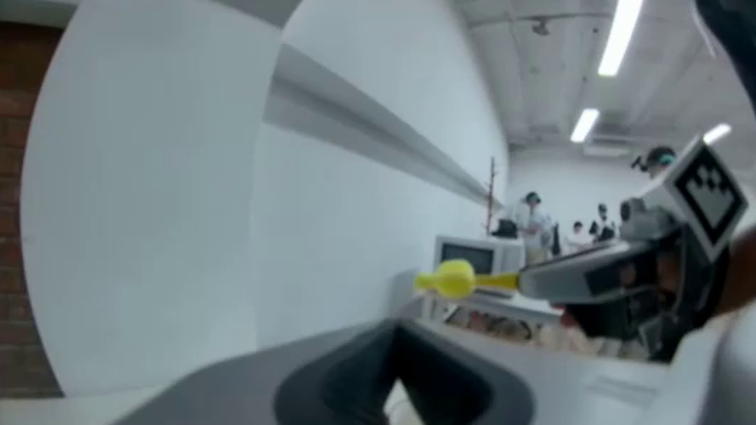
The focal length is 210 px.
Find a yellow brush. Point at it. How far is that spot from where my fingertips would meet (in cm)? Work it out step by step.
Where the fingertips would meet: pixel (409, 312), depth ≈ 11.0 cm
Yellow brush: pixel (454, 279), depth ≈ 18.2 cm
Ahead = object depth − fingertip depth = 18.2 − 11.0 = 7.2 cm
Right of the fingertips ≈ 4.5 cm
Down from the fingertips ≈ 0.5 cm
Total distance = √(ahead² + right² + down²) = √(7.2² + 4.5² + 0.5²) = 8.5 cm
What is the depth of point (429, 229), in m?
1.540
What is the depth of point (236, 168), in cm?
33.9
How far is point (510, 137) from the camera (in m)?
4.632
